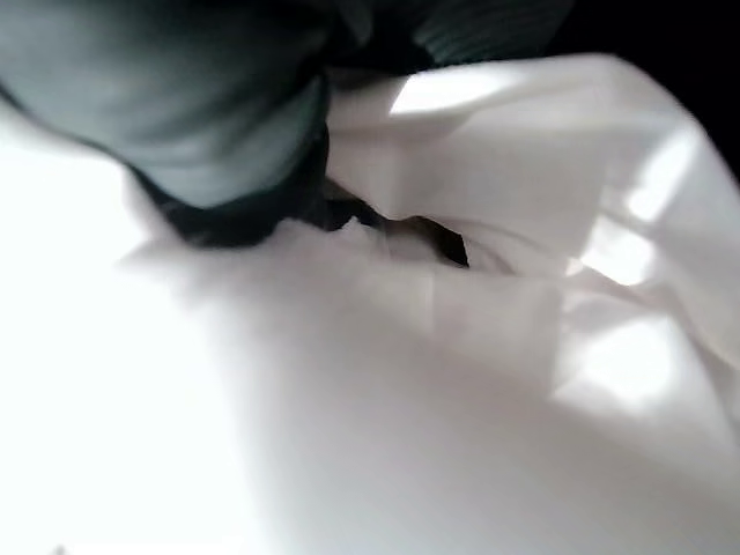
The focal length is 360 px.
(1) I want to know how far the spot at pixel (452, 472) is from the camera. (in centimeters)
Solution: Approximately 8.8 centimeters
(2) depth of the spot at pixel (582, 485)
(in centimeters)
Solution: Approximately 9.3 centimeters
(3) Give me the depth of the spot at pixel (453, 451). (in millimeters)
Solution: Approximately 91 millimeters
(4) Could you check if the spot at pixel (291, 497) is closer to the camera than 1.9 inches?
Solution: No
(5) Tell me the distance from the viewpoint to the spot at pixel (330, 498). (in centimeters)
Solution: Approximately 7.7 centimeters
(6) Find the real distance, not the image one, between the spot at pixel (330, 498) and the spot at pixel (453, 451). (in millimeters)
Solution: Approximately 33 millimeters
